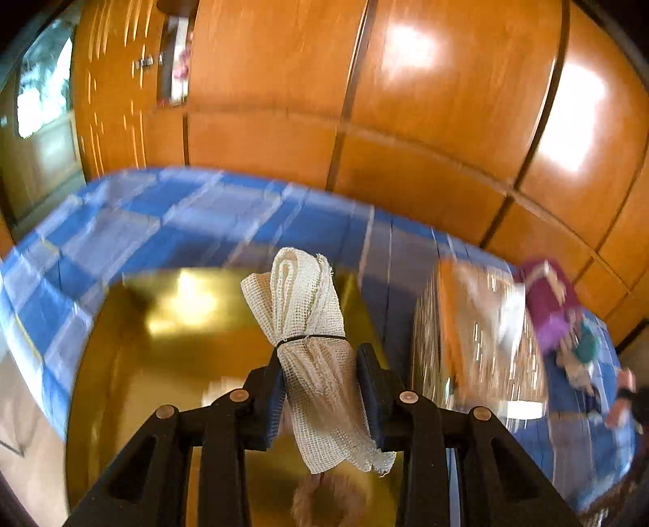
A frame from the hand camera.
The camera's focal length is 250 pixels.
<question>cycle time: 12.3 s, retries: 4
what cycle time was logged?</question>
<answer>The logged cycle time was 12.3 s.</answer>
<question>What's the distance to the point at (419,402) from the camera position? (Unit: mm)</question>
<answer>Estimated at 71mm.</answer>
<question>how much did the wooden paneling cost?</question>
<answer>Can't tell from a photo.</answer>
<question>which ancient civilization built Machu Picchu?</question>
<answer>Machu Picchu was built by the Inca, in the 15th century, so it's not actually ancient.</answer>
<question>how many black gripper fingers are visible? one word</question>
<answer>Two</answer>
<question>Depth reading at the blue plaid bedspread at (170,215)? (Unit: mm)</question>
<answer>About 378mm.</answer>
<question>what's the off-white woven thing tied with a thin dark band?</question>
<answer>It looks like a bundled piece of mesh cloth.</answer>
